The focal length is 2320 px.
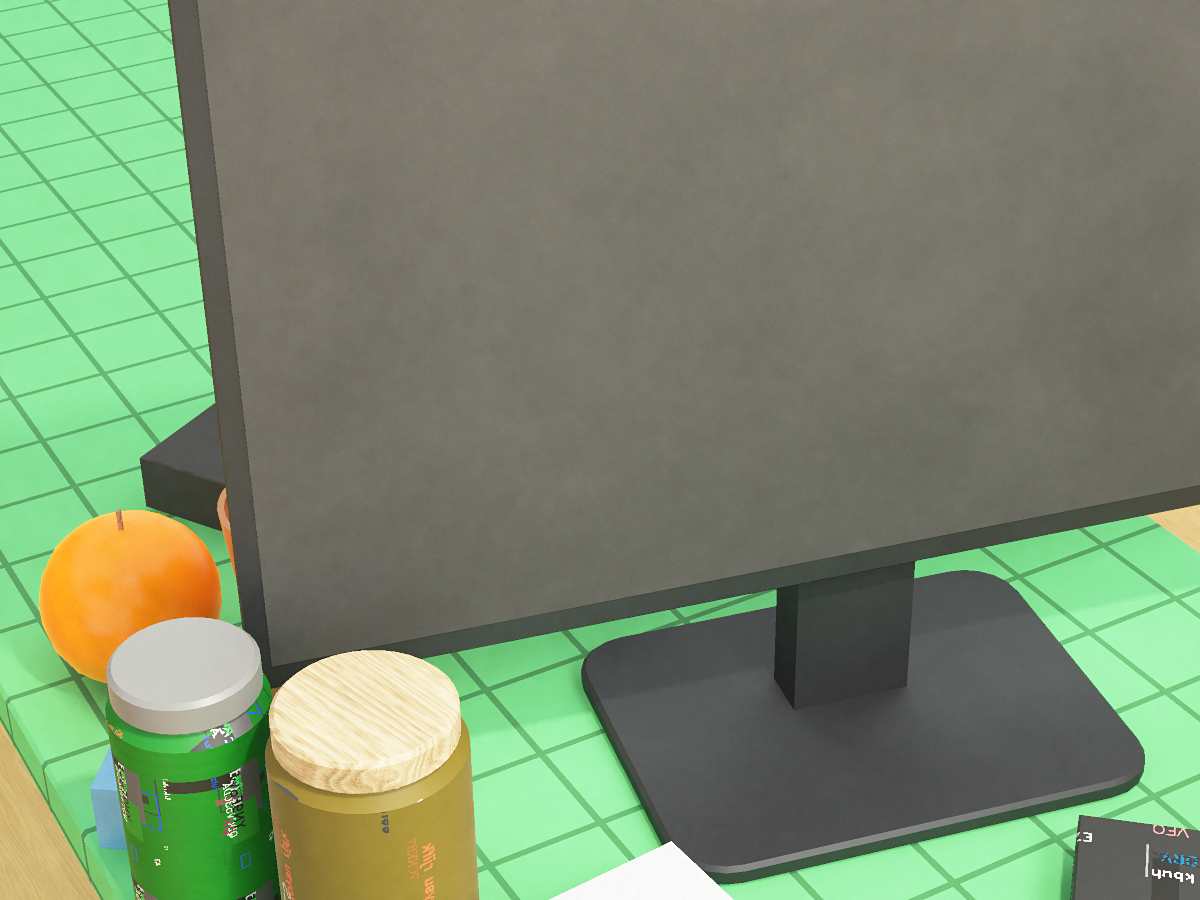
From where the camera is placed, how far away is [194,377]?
132.7 cm

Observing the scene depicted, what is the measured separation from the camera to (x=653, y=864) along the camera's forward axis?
919mm

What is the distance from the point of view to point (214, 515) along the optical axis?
1187 millimetres

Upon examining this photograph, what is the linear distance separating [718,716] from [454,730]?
21.8cm

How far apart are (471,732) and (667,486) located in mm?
175

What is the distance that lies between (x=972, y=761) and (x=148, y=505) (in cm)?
45.7

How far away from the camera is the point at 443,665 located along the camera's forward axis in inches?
43.01

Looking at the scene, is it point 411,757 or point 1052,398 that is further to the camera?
point 1052,398

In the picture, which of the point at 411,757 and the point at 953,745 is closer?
the point at 411,757

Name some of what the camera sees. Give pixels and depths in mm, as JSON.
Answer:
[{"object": "jar", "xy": [193, 761], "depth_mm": 870}]

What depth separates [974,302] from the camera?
0.946m

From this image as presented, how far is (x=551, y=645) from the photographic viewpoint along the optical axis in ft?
3.623

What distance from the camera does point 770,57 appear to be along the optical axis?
86.1cm

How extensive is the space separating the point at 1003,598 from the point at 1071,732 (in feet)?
0.339

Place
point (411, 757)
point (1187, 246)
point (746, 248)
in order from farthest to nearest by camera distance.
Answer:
point (1187, 246) > point (746, 248) > point (411, 757)

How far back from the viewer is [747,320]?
91.7cm

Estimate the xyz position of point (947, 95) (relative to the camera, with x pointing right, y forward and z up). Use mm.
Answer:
(134, 893, 136)

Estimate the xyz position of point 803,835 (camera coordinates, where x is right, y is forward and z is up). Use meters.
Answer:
(0.085, 0.972, -0.161)
